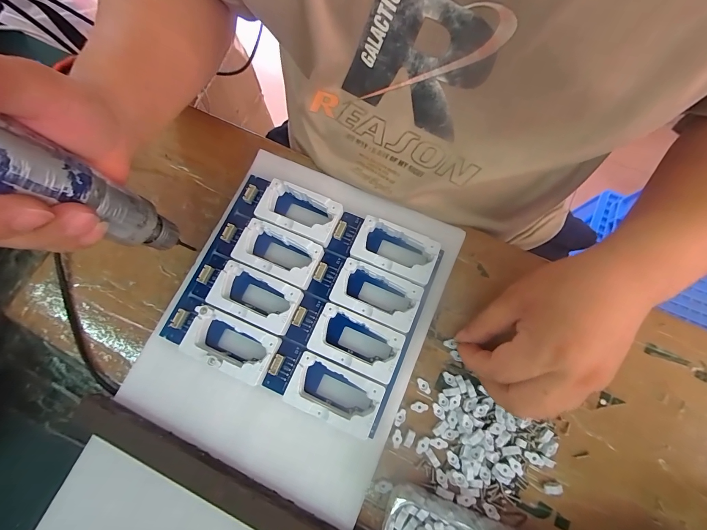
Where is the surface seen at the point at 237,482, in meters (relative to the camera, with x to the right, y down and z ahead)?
(-0.086, 0.161, 0.234)

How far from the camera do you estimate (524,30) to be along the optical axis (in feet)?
0.55

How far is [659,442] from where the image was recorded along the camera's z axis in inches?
9.73

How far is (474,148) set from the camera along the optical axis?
0.768ft

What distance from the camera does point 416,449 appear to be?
247 millimetres

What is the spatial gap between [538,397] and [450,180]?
163 mm

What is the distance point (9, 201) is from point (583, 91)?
0.975ft

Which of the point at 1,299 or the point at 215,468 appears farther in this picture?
the point at 1,299

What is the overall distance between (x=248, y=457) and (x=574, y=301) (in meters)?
0.25

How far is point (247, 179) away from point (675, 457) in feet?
1.38

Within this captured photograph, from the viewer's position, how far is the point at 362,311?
252mm

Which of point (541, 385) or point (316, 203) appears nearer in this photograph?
point (541, 385)

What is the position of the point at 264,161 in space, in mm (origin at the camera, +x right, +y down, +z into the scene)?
(-85, -99, 303)

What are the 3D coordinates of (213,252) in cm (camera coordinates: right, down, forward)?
(-12.4, -1.1, 28.2)

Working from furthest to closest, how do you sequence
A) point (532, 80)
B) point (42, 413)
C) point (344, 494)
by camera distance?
1. point (42, 413)
2. point (344, 494)
3. point (532, 80)

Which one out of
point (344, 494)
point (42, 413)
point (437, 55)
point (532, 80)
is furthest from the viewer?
point (42, 413)

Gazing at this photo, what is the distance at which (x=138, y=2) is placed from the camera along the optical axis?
258mm

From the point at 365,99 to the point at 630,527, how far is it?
37.9cm

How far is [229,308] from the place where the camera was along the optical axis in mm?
253

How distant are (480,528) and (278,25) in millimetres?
381

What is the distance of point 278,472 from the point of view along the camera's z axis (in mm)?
239

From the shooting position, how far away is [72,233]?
168mm
